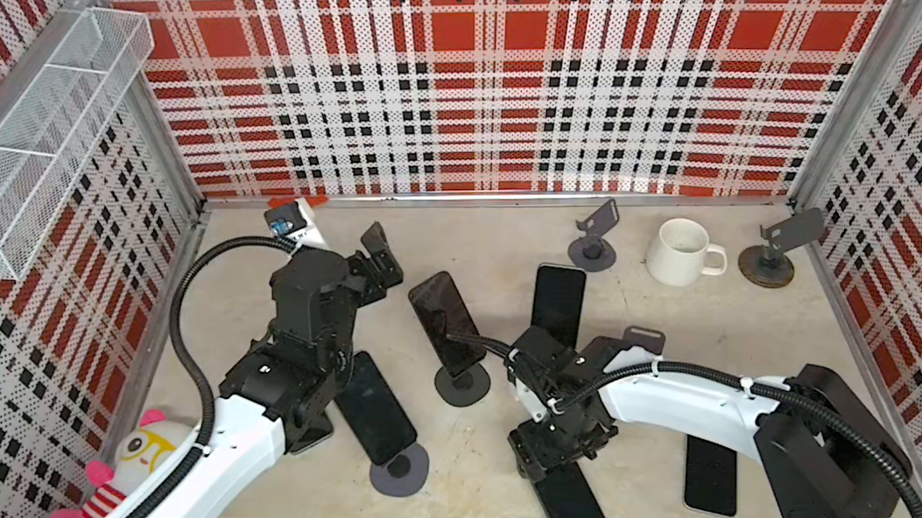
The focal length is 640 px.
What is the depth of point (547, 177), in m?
1.269
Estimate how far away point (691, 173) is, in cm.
124.9
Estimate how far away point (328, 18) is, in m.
0.989
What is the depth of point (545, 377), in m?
0.716
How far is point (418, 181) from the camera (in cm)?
127.0
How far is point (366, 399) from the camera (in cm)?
82.5
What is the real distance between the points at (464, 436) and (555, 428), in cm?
21.6
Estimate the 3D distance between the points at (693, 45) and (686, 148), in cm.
22.7
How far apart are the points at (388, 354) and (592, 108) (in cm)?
55.8
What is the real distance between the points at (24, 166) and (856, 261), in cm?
124.8
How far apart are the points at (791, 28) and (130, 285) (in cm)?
114.0
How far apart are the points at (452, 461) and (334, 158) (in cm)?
61.5
